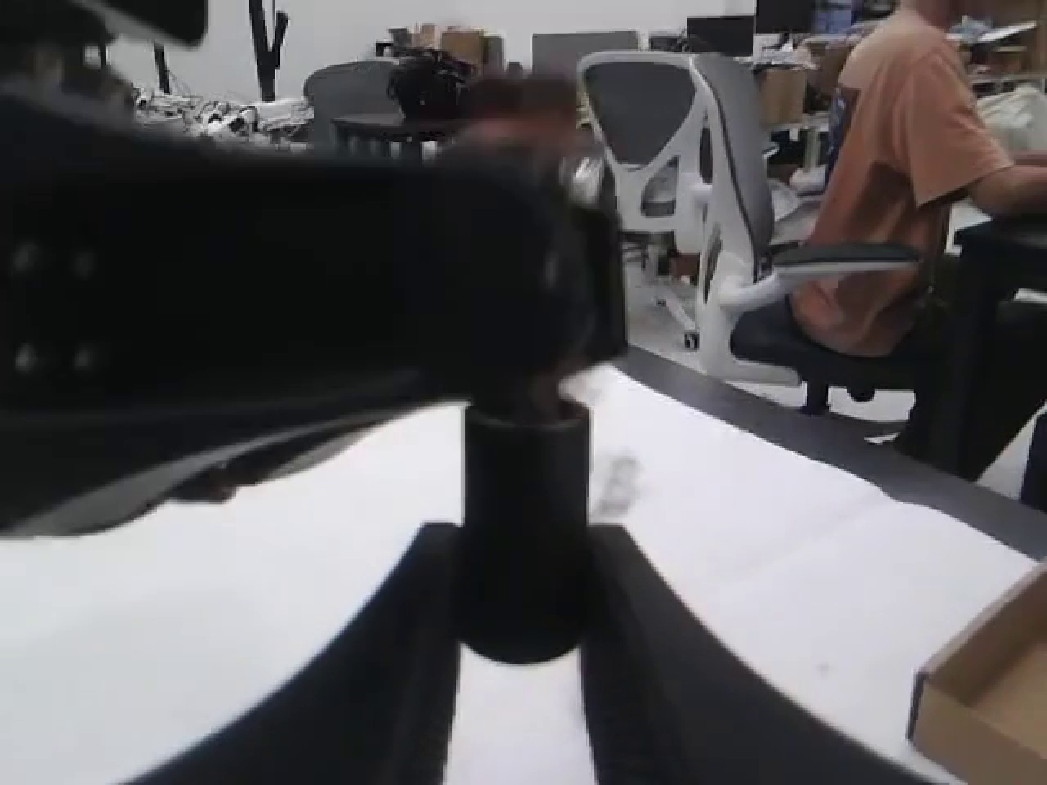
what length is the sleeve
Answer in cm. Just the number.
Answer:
3.3
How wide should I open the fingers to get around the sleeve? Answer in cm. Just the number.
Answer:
1.8
